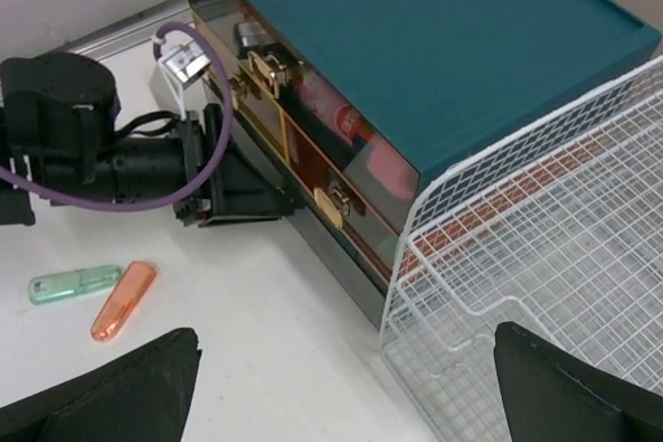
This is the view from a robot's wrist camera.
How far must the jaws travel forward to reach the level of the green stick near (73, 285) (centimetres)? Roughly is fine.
22
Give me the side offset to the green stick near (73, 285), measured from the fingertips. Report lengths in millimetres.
left 272
